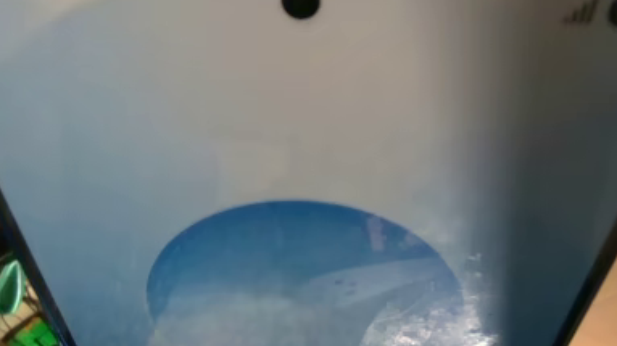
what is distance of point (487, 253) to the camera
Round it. 0.06 m
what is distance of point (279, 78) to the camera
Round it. 0.06 m
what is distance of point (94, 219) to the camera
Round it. 0.07 m
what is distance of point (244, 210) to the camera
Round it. 0.06 m
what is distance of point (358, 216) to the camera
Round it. 0.06 m
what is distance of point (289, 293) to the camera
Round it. 0.07 m
